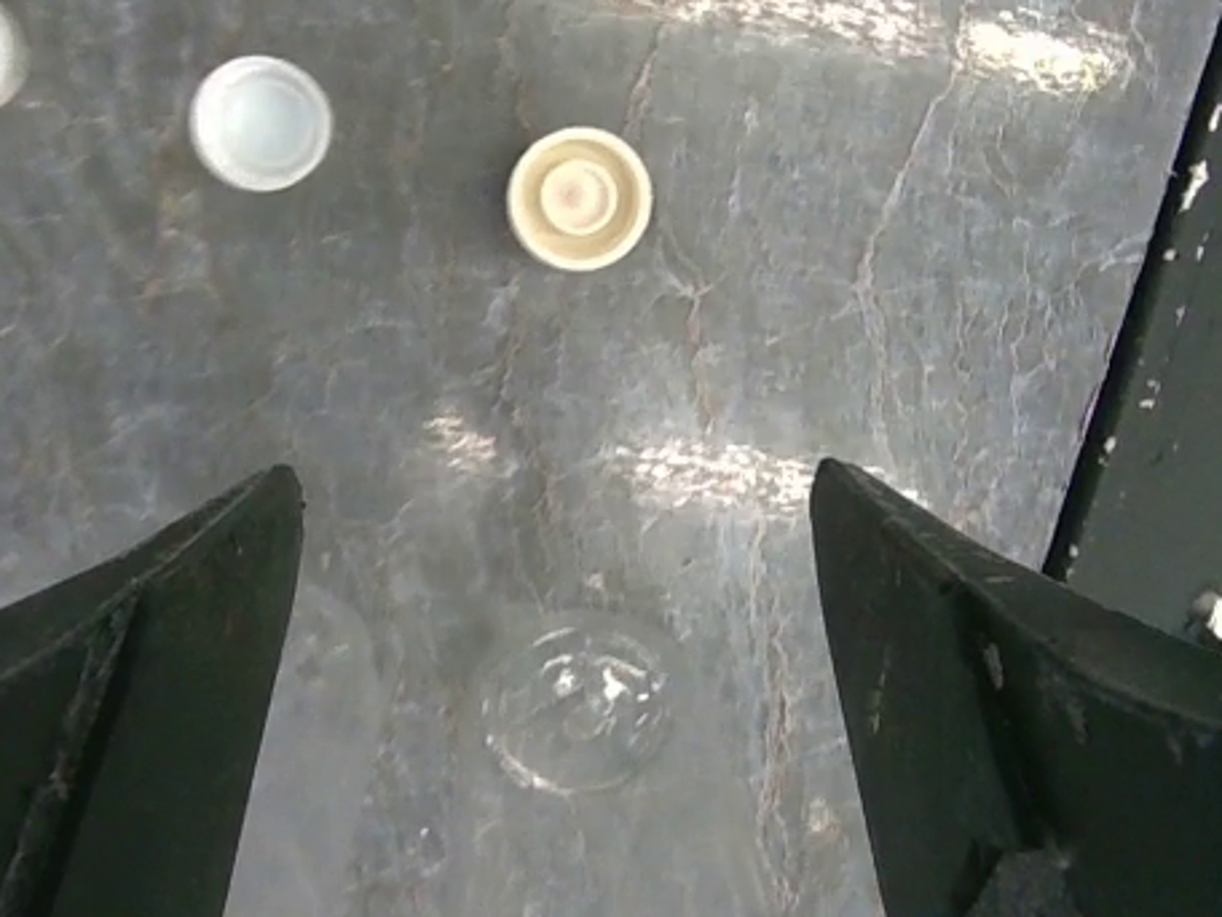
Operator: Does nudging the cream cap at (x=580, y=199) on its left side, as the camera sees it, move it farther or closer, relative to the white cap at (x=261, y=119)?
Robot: Farther
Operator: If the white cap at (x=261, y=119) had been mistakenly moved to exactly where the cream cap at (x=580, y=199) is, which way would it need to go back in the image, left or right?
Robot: Left
